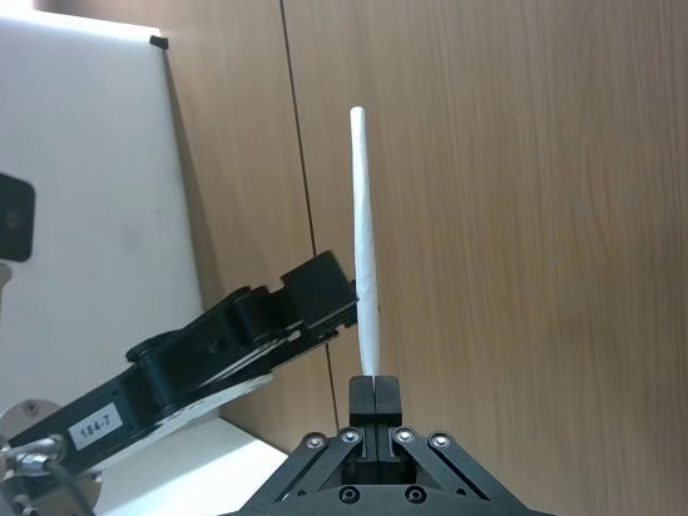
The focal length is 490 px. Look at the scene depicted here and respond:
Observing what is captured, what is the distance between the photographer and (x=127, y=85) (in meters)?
0.786

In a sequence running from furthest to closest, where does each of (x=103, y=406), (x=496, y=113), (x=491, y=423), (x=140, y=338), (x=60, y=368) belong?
1. (x=140, y=338)
2. (x=60, y=368)
3. (x=491, y=423)
4. (x=496, y=113)
5. (x=103, y=406)

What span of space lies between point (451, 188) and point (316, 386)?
341mm

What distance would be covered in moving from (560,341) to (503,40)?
23.3 centimetres

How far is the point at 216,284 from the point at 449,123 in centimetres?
53.1

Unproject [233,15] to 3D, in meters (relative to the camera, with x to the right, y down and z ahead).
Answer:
(-0.144, -0.317, 0.648)

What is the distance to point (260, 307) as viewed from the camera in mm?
167

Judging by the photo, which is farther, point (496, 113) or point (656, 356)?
point (496, 113)

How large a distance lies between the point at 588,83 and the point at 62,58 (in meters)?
0.715

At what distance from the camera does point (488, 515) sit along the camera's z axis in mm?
94

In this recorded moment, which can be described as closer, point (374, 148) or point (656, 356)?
point (656, 356)

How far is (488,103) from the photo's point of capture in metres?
0.391

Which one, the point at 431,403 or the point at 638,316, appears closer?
the point at 638,316

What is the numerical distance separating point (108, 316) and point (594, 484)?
0.693m

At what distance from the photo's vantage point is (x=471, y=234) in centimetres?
42.4

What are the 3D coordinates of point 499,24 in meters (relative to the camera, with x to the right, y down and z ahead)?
(0.117, -0.176, 0.374)

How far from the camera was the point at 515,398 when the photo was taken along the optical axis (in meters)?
0.417

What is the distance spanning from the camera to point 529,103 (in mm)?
366

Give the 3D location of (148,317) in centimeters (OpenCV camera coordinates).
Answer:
(-32.4, 9.9, 81.0)

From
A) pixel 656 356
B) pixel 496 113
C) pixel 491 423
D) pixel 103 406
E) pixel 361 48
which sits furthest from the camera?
pixel 361 48

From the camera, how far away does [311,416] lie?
0.668 metres

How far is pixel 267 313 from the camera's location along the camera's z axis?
17.1 cm

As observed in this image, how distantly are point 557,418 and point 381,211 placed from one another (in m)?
0.248
